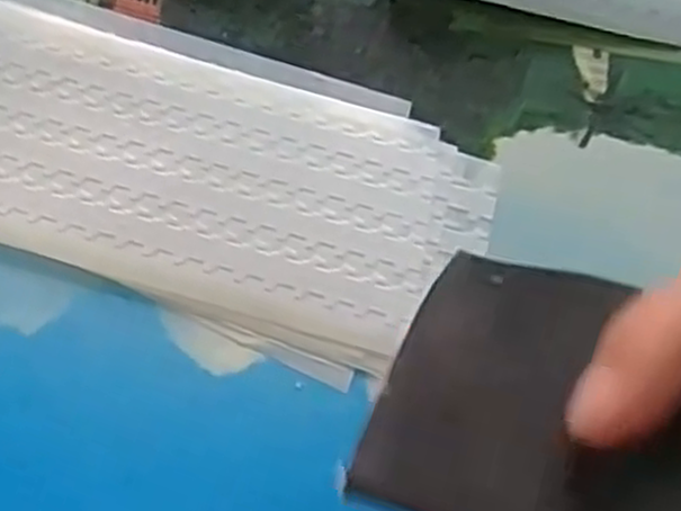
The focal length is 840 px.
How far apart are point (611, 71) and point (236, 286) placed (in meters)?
0.158

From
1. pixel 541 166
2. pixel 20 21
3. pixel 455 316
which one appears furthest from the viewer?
pixel 541 166

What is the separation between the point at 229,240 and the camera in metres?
0.250

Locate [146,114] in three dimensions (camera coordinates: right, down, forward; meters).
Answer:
(-0.061, -0.045, 0.259)

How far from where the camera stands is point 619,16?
0.323m

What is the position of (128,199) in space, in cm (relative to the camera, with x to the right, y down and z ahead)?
(-6.4, -1.7, 24.6)

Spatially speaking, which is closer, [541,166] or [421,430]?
[421,430]

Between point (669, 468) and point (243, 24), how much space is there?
192mm

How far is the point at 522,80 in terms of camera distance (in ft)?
1.005

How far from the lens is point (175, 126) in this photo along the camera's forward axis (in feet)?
0.851

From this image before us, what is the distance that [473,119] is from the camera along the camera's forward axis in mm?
294

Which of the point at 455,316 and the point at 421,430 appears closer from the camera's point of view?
the point at 421,430

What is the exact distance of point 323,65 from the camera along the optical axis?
0.947 feet

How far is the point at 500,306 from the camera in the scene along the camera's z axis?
0.193 meters

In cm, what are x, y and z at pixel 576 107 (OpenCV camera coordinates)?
(7.6, -5.0, 30.7)

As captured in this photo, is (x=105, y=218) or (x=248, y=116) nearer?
(x=105, y=218)

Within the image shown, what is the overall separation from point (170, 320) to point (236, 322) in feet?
0.063

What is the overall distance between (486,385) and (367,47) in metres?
0.154

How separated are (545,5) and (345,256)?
0.125 m

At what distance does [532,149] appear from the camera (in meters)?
0.295

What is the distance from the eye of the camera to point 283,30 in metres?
0.290

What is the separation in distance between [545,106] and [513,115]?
12 mm

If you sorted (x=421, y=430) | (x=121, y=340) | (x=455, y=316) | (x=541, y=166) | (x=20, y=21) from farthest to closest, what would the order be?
(x=541, y=166) > (x=20, y=21) > (x=121, y=340) > (x=455, y=316) > (x=421, y=430)
